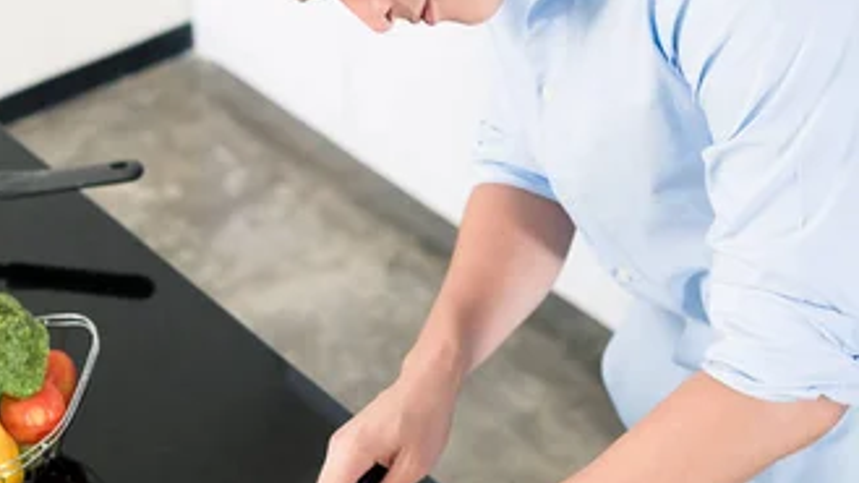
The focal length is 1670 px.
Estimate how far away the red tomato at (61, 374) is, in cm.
157.6
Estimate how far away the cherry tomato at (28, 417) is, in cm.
151.7
